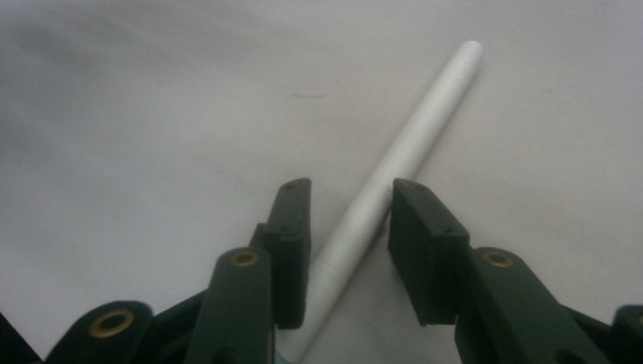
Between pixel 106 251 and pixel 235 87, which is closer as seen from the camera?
pixel 106 251

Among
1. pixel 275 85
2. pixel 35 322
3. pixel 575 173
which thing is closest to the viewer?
pixel 35 322

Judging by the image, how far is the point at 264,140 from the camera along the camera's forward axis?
0.13 m

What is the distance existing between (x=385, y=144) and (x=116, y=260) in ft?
0.34

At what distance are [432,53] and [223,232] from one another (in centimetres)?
12.5

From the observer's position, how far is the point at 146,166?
12.8 centimetres

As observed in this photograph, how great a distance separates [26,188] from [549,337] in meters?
0.17

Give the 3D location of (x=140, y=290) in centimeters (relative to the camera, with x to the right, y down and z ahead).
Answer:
(-5.7, 3.4, 10.4)

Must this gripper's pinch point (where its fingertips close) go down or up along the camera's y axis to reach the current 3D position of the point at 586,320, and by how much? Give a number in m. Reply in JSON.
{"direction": "down", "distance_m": 0.019}

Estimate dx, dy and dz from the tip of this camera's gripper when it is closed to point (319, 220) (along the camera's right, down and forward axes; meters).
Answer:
(-0.009, 0.007, 0.002)

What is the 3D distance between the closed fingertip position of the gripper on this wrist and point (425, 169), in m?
0.03

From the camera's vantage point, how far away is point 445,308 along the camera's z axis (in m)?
0.07

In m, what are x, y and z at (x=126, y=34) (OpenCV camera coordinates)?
(-0.102, -0.078, 0.172)

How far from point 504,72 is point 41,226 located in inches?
7.75

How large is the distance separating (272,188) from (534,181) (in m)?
0.10

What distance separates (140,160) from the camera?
13.0 centimetres

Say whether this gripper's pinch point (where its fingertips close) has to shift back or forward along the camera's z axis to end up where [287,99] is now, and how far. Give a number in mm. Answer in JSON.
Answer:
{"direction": "forward", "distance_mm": 32}

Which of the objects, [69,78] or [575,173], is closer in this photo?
[575,173]

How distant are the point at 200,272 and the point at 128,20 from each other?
0.15 metres

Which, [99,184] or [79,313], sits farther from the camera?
[99,184]

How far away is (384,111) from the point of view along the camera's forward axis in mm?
139

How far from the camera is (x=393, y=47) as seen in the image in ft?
0.52

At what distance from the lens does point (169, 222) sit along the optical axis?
0.12 m

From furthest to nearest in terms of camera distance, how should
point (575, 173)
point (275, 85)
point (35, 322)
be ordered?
point (275, 85)
point (575, 173)
point (35, 322)

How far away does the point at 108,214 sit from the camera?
0.387 ft

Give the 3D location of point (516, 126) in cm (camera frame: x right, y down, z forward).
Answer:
(7.9, -2.2, 13.3)

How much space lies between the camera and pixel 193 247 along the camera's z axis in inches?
4.35
